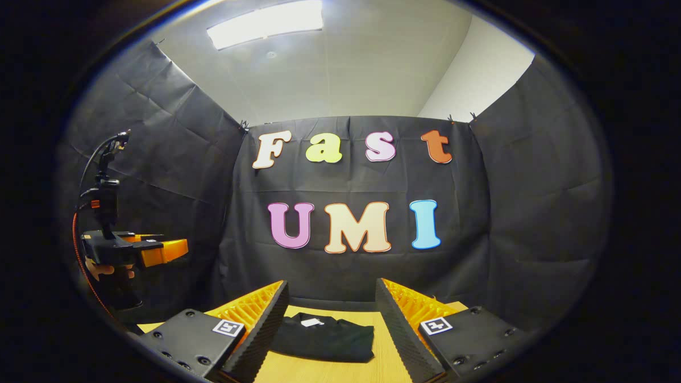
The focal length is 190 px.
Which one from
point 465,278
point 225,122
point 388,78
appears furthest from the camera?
point 388,78

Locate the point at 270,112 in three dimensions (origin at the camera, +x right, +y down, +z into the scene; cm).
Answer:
(-99.1, -135.8, 239.9)

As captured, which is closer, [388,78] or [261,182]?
[261,182]

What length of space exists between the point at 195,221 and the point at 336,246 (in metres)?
0.80

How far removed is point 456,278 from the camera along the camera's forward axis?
81.9cm

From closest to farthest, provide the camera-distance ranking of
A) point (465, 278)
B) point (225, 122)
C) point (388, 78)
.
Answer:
1. point (465, 278)
2. point (225, 122)
3. point (388, 78)

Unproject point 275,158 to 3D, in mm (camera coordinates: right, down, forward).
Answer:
(-424, -262, 1186)

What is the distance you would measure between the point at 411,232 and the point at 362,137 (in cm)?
72.5

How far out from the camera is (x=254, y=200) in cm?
109.1

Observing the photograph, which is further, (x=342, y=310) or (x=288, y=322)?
(x=342, y=310)

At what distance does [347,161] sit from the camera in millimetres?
1126

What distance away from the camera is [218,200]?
98.3 centimetres

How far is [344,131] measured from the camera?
1.21 meters

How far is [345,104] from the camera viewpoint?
2.37m

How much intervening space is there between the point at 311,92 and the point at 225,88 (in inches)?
45.00

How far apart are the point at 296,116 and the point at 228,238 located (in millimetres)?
2253

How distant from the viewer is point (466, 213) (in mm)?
914

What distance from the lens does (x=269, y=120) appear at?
8.440ft

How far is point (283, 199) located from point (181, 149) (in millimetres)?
697

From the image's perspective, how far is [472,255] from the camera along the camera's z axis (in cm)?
84.4

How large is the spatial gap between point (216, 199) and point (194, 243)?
345mm

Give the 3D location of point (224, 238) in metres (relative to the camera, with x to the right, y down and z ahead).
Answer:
(-0.732, 0.318, 0.987)

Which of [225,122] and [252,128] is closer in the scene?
[225,122]
